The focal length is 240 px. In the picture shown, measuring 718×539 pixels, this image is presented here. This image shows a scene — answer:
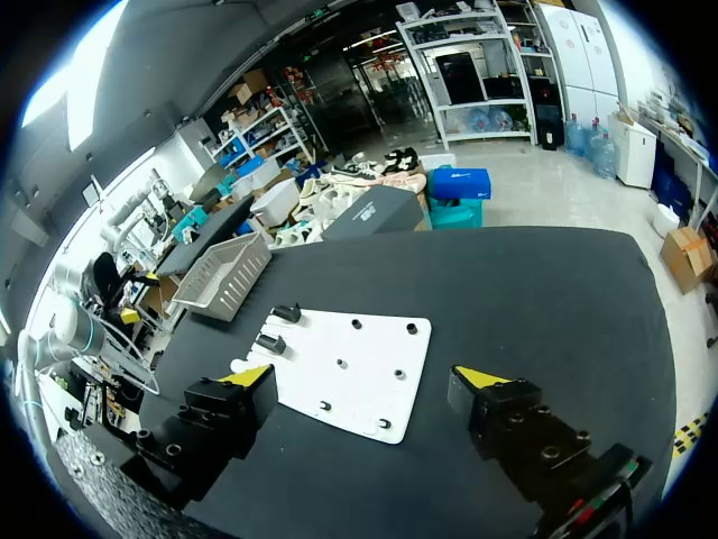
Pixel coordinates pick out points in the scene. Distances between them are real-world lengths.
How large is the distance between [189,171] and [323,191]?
4.491 m

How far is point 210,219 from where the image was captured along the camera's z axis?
1644mm

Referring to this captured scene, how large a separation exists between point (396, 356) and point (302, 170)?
3.562 meters

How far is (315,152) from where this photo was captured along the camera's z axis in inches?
127.87

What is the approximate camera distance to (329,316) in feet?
1.190

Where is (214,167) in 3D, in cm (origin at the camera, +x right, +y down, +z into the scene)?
(-275.6, -211.5, 337.5)

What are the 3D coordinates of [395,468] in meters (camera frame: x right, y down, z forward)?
(0.033, 0.197, 0.191)

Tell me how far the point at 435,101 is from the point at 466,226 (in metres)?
2.167

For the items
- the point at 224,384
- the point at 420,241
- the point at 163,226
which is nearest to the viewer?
the point at 224,384

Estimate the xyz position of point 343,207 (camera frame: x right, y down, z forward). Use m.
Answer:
(-0.084, -0.315, 0.957)

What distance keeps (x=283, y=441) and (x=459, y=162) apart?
2.710 meters

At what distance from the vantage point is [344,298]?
39.1 cm

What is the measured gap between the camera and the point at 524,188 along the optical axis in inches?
60.46

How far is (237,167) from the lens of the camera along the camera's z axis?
3.798 metres

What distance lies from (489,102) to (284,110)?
272.8cm

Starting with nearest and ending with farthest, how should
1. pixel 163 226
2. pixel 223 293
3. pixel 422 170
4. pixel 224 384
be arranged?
pixel 224 384 < pixel 223 293 < pixel 422 170 < pixel 163 226

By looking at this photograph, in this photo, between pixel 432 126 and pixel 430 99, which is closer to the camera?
pixel 430 99

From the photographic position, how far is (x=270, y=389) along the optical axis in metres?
0.101

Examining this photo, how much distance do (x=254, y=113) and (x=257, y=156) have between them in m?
1.334

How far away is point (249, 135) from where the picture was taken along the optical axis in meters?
3.267

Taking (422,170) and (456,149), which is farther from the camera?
(456,149)

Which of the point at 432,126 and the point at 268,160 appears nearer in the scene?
the point at 268,160

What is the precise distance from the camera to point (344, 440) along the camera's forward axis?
233 millimetres
